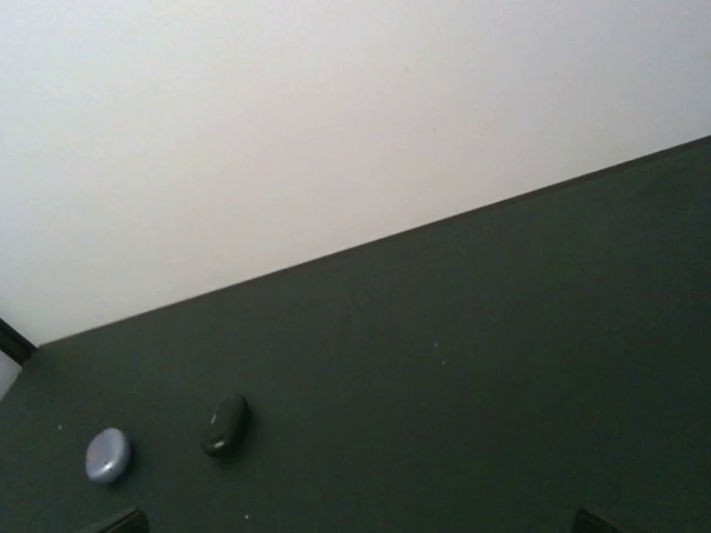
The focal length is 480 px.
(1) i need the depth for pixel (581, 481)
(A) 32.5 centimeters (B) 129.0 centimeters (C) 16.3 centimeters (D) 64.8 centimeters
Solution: (A)
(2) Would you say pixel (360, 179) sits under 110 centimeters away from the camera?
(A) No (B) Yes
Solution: (B)
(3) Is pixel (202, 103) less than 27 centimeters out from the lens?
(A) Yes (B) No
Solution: (B)
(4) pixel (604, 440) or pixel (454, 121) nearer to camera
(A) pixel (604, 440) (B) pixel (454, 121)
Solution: (A)
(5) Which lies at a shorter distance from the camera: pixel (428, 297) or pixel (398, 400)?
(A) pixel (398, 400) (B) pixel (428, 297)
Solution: (A)
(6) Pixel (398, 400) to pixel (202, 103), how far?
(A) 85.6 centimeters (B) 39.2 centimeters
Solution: (B)
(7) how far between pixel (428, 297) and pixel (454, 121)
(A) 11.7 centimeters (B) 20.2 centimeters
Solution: (B)
